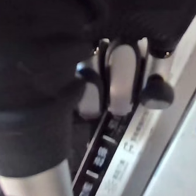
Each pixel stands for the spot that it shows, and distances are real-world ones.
spatial distance the spot at pixel <122, 115> to the spot at pixel <120, 99> - 1.2 centimeters
distance from camera to the spot at pixel <12, 25> - 4.1 centimeters
nearer the camera, the spot at pixel <61, 76> or the spot at pixel <120, 99> - The spot at pixel <61, 76>
the spot at pixel <38, 2> distance from the spot at pixel <107, 25> - 2.5 centimeters
the spot at pixel <107, 25> distance to camera - 6.0 centimeters
